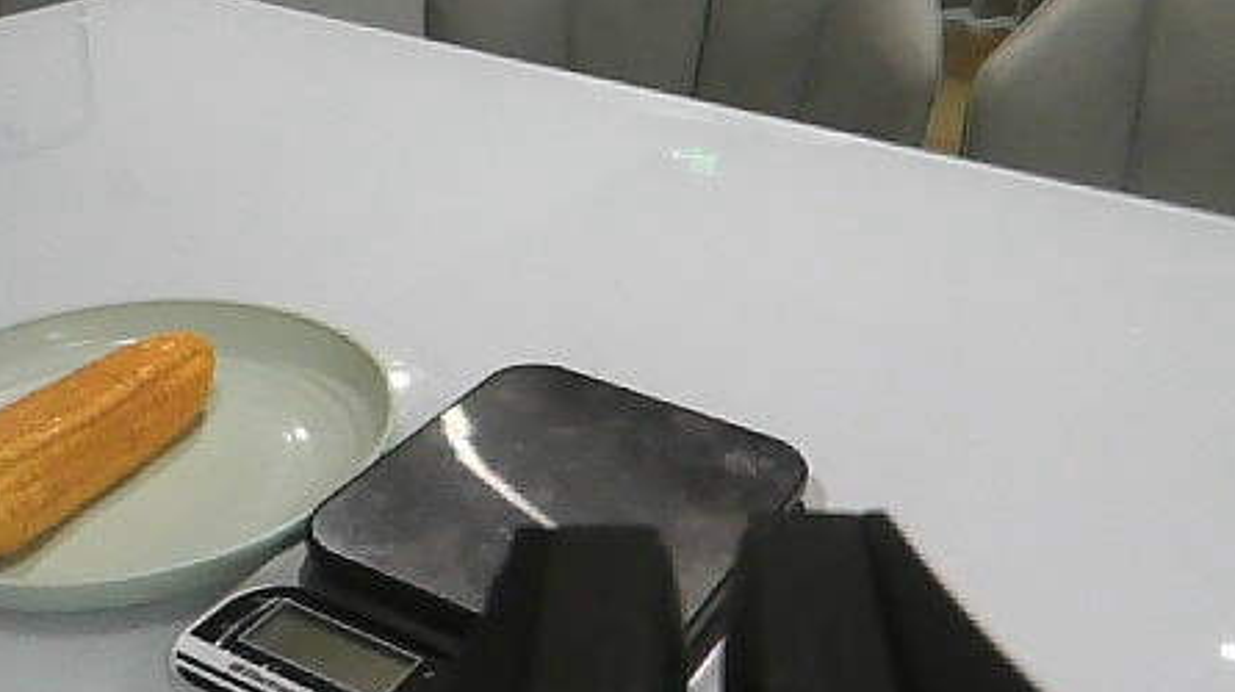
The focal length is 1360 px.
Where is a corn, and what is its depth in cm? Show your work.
Location: (26, 466)
Endpoints: (35, 390), (90, 498)
Size in the image = sqrt((90 - 35)**2 + (498 - 390)**2) = 121 px
True size ~ 4.4 cm
Depth = focal length * true size / size in the image = 1360 * 4.4 / 121 = 49.5 cm
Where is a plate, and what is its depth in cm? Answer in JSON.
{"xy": [297, 419], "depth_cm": 56.1}
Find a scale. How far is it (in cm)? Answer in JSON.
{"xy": [328, 651], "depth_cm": 41.8}
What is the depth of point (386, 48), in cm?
105.6
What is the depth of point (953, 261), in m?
0.767
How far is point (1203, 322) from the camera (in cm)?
71.8
